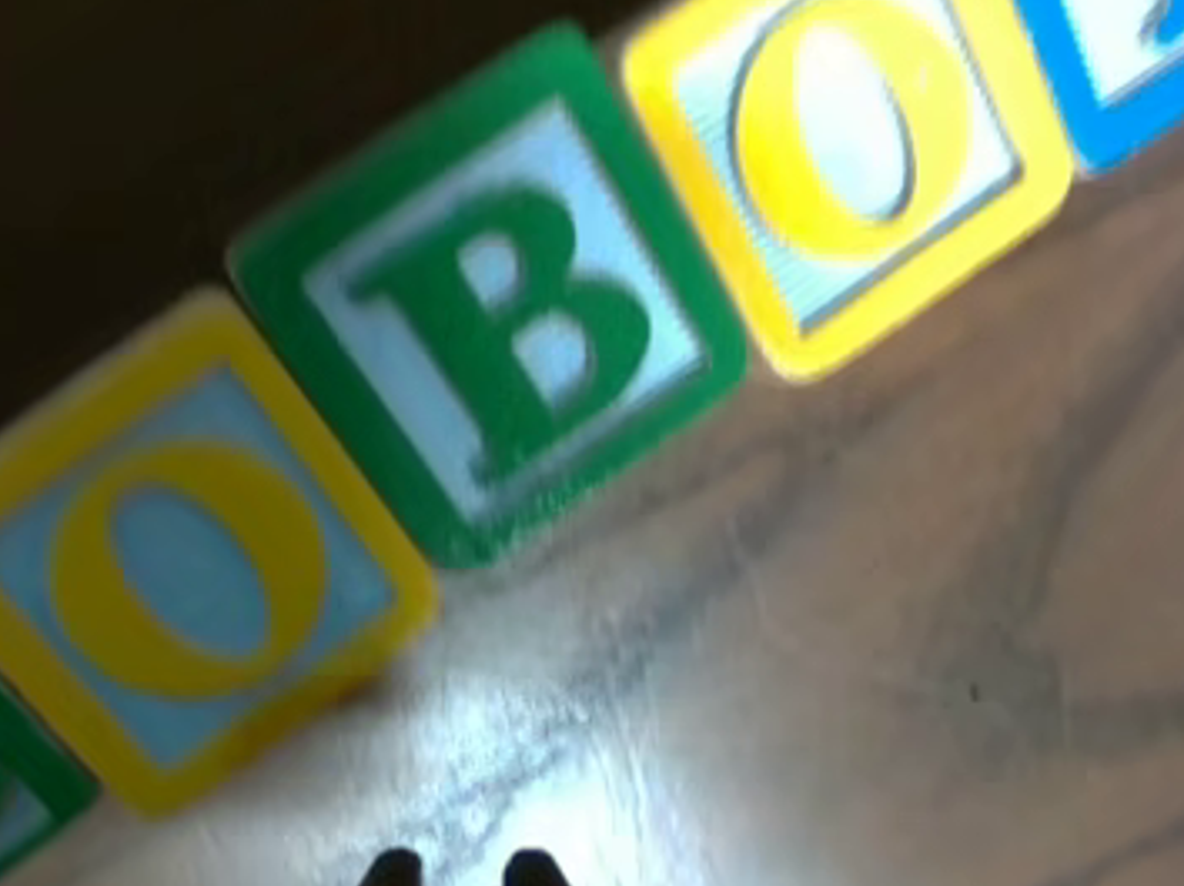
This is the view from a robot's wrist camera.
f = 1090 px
**how wide the yellow block @ (269, 560) is?**
0.029 metres.

**What's the camera's distance to the yellow block @ (269, 560)?**
0.081 metres.

